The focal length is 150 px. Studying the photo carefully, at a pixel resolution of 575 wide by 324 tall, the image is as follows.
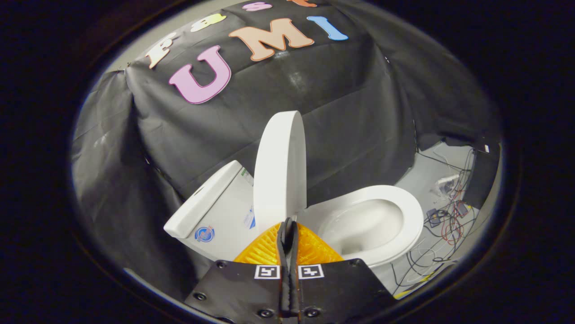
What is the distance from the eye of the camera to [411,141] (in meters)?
0.779

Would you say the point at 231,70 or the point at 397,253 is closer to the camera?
the point at 397,253

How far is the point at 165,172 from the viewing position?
0.509 m

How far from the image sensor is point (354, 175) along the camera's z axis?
2.501 ft

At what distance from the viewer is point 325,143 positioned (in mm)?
672

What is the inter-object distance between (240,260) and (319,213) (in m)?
0.424

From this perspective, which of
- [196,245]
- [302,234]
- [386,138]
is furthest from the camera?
[386,138]

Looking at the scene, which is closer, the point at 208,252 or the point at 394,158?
the point at 208,252

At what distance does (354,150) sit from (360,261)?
732 mm

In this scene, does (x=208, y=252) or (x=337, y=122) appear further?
(x=337, y=122)

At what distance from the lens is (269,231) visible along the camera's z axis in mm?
116

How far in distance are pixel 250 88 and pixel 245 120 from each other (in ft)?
0.551

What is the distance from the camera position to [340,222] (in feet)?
1.444

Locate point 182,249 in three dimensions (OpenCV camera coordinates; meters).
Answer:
(-0.403, 0.344, 0.345)

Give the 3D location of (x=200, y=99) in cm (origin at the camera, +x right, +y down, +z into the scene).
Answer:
(-40.5, -34.8, 49.6)

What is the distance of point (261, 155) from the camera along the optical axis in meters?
0.143

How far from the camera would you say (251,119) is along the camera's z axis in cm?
58.0

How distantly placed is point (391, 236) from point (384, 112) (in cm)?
75.0

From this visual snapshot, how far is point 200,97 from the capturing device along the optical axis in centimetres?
49.3

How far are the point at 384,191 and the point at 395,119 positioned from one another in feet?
2.123

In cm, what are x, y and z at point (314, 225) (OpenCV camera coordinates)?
(7.4, 20.8, 42.8)

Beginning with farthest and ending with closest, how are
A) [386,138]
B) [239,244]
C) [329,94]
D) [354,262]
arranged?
[386,138], [329,94], [239,244], [354,262]

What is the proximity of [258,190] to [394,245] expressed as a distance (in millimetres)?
329
